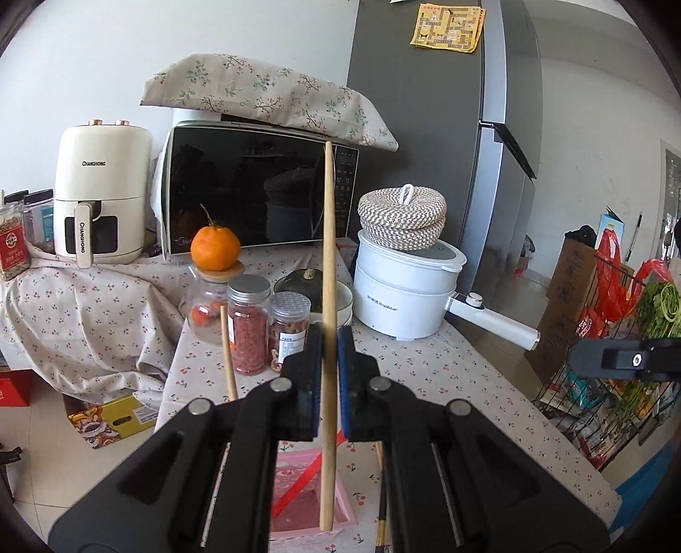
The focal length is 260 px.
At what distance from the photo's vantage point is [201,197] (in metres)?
0.434

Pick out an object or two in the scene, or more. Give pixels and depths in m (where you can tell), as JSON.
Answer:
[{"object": "long wooden chopstick", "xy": [328, 234]}, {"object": "wire rack", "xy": [617, 383]}, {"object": "pink basket", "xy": [307, 502]}, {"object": "microwave", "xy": [256, 192], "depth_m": 0.505}, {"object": "air fryer", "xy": [102, 200]}]

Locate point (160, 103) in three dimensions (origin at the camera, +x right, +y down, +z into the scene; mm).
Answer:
(-254, -247, 276)

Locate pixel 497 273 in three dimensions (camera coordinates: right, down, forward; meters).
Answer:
(0.607, 0.023, 0.805)

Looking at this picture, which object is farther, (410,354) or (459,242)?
(459,242)

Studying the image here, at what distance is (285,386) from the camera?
0.254ft

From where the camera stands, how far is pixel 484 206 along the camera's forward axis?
551 millimetres

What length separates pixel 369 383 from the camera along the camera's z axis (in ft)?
0.253

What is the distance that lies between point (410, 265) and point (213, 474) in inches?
16.72

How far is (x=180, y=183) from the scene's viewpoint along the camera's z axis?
1.295 feet

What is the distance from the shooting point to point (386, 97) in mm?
709

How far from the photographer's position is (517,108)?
1.656ft

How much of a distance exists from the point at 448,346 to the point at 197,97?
0.668 metres

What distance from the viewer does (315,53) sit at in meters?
0.721

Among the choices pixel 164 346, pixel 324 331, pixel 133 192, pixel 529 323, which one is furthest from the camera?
pixel 529 323

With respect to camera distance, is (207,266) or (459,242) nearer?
(207,266)

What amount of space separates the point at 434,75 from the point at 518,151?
34.4cm

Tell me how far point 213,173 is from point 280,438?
0.472 meters
